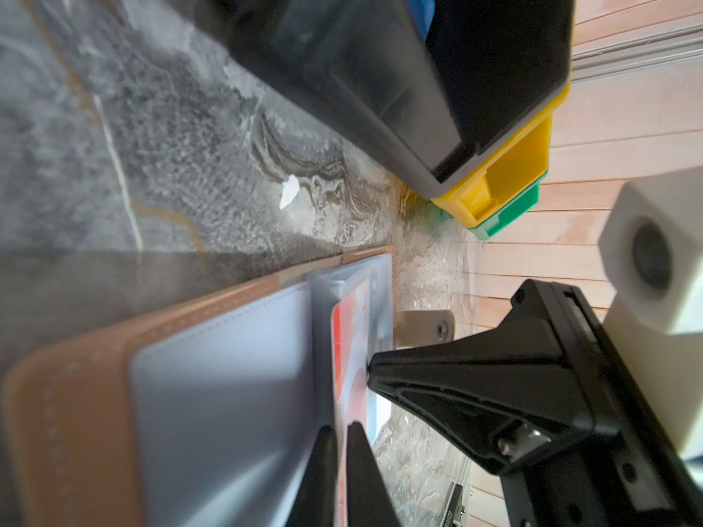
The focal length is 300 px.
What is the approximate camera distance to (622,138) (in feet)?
2.000

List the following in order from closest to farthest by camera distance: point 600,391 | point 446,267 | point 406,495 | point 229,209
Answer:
point 229,209 → point 600,391 → point 406,495 → point 446,267

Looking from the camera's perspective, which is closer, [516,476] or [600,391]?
[600,391]

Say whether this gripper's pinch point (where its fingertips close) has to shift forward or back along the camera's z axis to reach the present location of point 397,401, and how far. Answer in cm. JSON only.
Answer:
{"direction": "forward", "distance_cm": 4.9}

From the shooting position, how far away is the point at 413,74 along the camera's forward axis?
0.078 meters

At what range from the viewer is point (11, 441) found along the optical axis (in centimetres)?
4.5

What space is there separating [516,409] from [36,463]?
0.444 feet

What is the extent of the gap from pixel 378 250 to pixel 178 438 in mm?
123

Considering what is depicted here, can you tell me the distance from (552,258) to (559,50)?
2.105ft

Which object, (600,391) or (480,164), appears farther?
(480,164)

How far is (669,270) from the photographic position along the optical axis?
0.280 ft

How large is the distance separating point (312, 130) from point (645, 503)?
0.164 m

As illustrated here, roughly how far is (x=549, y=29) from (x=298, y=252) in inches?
5.12

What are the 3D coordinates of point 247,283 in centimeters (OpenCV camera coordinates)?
(-3.1, 0.6, 8.6)

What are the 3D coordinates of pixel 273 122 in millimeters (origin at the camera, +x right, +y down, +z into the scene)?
(-25, -41, 93)

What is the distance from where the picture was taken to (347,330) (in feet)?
0.377

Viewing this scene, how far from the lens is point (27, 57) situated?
0.151ft

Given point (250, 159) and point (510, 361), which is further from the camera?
point (510, 361)

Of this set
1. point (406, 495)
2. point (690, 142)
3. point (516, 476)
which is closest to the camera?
point (516, 476)

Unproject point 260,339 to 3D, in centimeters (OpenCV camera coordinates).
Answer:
(-2.7, 2.1, 8.6)

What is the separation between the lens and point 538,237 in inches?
26.31

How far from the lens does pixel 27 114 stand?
4.6 cm

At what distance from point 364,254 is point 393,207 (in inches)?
1.81

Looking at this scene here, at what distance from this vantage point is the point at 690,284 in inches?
3.14

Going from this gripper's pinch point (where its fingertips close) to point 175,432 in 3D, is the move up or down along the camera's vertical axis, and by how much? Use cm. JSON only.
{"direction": "up", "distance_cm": 1.8}

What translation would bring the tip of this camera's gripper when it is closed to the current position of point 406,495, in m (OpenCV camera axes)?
(0.050, 0.128, 0.151)

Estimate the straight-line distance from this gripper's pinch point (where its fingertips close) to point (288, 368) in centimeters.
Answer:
2.7
